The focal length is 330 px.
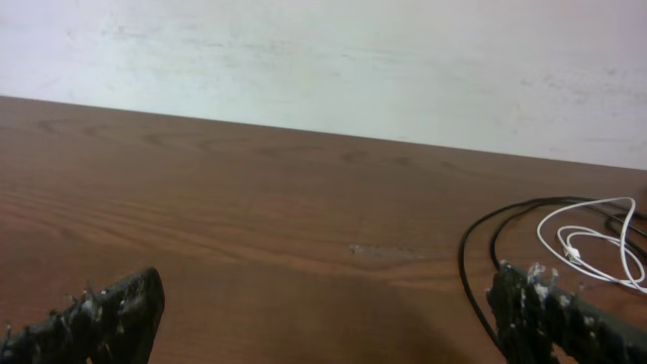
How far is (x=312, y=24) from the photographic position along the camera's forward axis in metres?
0.534

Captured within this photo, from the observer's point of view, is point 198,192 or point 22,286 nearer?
point 22,286

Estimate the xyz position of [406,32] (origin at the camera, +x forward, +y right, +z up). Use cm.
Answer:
(52.6, 13.9, 23.7)

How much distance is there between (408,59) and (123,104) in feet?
1.788

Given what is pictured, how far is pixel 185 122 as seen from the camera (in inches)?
24.31

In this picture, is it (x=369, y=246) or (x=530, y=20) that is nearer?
(x=369, y=246)

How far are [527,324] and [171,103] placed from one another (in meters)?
0.671

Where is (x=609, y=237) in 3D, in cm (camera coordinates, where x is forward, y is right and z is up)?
(40.9, 36.4, -7.1)

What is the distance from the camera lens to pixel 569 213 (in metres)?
0.451

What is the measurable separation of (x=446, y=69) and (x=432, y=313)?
41.2 centimetres

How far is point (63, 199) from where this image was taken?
39.2 centimetres

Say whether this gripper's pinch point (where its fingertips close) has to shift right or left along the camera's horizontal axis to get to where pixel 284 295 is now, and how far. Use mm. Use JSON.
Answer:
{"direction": "left", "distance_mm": 32}

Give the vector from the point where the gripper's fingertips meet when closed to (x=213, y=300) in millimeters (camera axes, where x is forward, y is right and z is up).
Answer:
(194, -94, -71)

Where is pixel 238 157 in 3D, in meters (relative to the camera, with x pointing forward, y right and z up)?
(0.517, -0.129, 0.036)

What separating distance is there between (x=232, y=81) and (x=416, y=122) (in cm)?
34.3

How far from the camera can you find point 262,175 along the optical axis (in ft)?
1.564

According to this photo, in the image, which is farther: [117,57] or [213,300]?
[117,57]

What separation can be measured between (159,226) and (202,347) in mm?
164

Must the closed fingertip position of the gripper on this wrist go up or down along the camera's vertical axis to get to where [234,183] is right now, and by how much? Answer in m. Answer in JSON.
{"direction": "up", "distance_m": 0.031}

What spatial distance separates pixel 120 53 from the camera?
1.937ft

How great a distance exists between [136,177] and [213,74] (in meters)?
0.245

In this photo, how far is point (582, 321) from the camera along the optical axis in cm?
6.3

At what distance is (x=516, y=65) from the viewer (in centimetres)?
53.2

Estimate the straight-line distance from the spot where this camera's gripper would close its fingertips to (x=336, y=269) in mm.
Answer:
243

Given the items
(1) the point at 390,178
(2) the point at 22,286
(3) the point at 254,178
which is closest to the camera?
(2) the point at 22,286

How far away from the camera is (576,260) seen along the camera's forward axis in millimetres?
366

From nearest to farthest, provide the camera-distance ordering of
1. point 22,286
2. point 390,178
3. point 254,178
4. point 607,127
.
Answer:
point 22,286, point 254,178, point 390,178, point 607,127
